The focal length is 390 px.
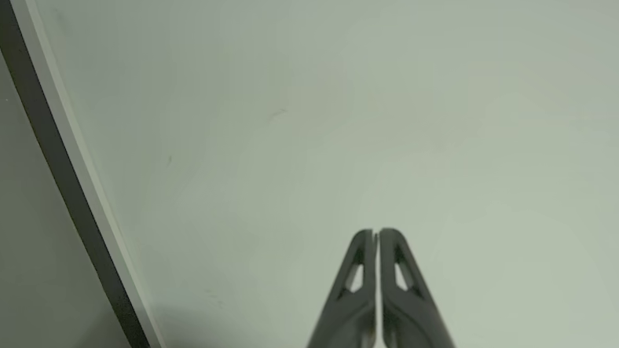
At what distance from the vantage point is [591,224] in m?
0.587

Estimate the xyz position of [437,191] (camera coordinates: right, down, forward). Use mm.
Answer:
(208, 27, 605)

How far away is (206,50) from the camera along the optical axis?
563mm

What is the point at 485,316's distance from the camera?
27.72 inches

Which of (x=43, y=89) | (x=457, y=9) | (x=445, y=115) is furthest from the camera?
(x=43, y=89)

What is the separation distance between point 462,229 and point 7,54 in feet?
2.396

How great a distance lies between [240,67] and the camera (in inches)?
22.25

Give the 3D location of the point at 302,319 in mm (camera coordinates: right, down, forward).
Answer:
(-14, 295, 764)

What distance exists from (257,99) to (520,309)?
0.621m

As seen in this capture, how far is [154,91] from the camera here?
23.59 inches

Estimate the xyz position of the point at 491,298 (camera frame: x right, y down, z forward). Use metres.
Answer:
(0.351, 0.240, 0.683)

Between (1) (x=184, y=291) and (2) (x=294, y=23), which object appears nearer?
(2) (x=294, y=23)

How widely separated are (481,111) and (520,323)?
1.509 feet

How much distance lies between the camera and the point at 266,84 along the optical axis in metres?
0.570

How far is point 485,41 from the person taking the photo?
500mm

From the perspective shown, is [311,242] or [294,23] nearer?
[294,23]

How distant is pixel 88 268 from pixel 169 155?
0.970 ft

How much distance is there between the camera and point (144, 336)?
0.832 metres

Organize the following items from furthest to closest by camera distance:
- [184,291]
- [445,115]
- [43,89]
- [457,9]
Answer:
[184,291]
[43,89]
[445,115]
[457,9]

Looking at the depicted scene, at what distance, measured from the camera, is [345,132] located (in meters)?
0.584

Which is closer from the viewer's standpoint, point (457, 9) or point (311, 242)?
point (457, 9)

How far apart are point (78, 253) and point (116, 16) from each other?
16.42 inches

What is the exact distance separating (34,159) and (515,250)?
2.629 ft
